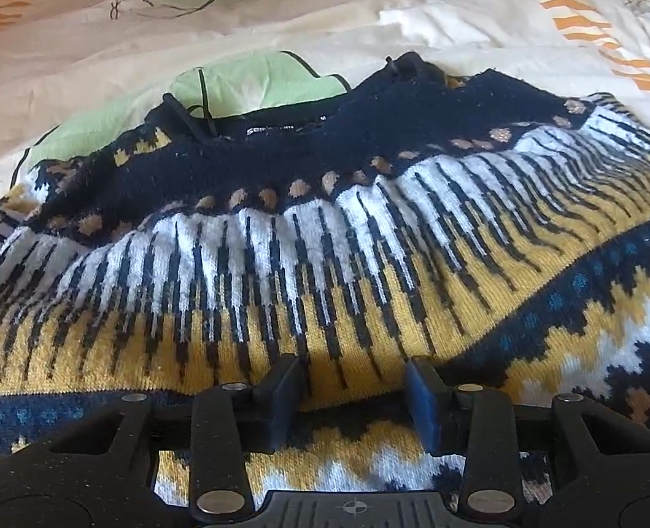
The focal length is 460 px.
Question: Give the range difference of the white sheet at (54, 55) relative to the spot at pixel (533, 312). Use cm.
Answer: 26.2

Question: From this vantage point, how far off is the spot at pixel (131, 371) in cm?
Answer: 13.6

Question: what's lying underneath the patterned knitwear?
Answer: a light-coloured sheet with green and orange printed designs is under it.

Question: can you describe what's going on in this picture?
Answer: a patterned knit sweater in navy, white and mustard is spread out on a pale printed sheet. a black two-fingered gripper reaches in from the bottom of the view, with its fingers open over the knit.

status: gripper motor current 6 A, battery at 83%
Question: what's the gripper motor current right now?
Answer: 6 A

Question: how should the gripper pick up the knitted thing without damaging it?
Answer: pinch a fold of the fabric gently and lift slowly so the knit doesn't snag or stretch.

